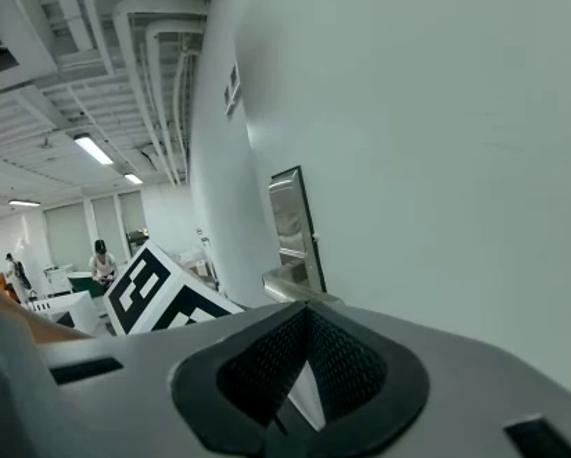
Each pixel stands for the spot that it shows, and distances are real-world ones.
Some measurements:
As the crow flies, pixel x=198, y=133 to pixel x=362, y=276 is 69 inches.
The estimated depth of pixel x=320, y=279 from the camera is 10 inches.
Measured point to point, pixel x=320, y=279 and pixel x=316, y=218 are 3 inches apart.
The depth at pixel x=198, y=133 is 61 inches.
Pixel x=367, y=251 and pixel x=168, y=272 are 6 inches apart.
